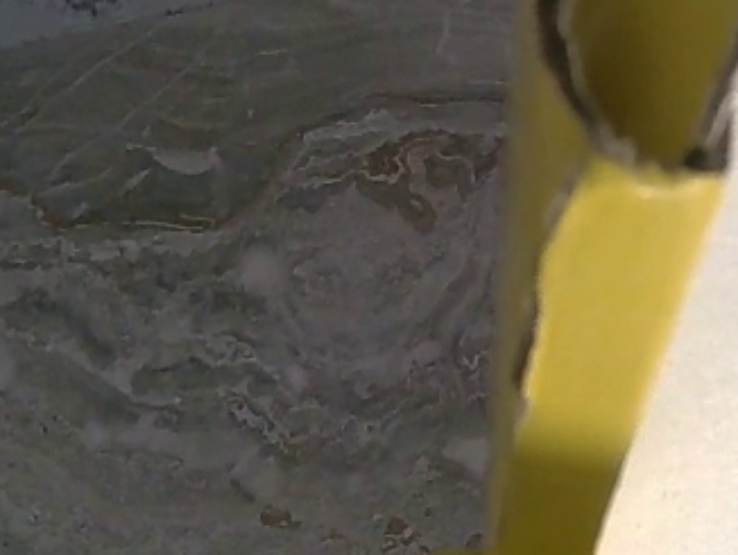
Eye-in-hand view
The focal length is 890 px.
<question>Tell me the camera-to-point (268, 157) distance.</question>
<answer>34.3 centimetres</answer>
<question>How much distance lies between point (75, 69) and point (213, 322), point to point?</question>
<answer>17.1 centimetres</answer>
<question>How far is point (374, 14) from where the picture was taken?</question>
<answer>38.7 centimetres</answer>
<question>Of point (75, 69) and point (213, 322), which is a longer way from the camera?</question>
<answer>Point (75, 69)</answer>
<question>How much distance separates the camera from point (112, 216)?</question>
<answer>34.2 centimetres</answer>
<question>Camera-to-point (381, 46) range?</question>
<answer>37.1 centimetres</answer>
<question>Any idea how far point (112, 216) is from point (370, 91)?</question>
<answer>10.9 centimetres</answer>
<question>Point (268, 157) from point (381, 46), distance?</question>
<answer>7.2 centimetres</answer>
